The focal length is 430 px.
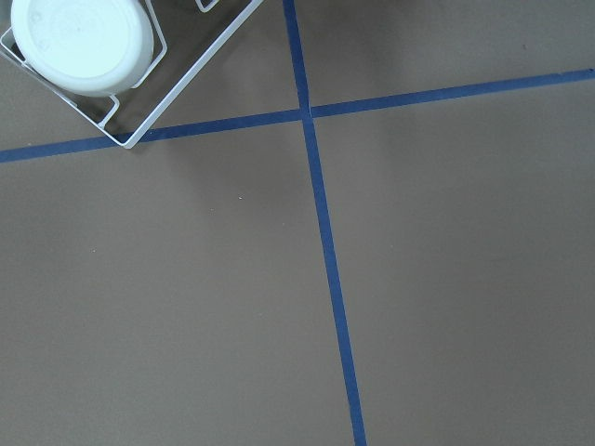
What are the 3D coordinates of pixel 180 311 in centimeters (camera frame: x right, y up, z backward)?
(-9.8, -7.2, -36.3)

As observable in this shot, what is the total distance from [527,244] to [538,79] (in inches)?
5.88

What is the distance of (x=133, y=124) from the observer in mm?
360

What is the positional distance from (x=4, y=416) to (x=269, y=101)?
0.34 meters

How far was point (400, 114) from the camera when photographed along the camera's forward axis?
378 millimetres

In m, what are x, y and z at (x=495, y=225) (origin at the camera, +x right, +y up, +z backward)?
(0.176, 0.000, -0.383)

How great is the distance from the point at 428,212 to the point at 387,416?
18.1cm

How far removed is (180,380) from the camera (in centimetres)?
36.3

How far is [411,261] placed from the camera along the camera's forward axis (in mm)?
378

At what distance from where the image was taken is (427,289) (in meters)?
0.38

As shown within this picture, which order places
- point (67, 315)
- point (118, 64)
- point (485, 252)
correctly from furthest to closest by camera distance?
point (485, 252) → point (67, 315) → point (118, 64)

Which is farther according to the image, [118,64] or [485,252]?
[485,252]

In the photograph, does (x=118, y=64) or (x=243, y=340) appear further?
(x=243, y=340)

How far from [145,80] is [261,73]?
9.7 cm

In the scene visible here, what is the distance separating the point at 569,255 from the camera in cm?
38.8

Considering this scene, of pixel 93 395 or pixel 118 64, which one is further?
pixel 93 395

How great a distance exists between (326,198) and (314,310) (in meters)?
0.10

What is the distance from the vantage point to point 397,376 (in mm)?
376

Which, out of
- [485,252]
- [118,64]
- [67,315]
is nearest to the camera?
[118,64]

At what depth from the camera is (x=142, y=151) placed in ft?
1.19

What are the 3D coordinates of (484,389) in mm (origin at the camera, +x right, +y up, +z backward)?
(165, -145, -381)

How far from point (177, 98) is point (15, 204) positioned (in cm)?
15.9

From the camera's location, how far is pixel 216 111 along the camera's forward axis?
0.37 m
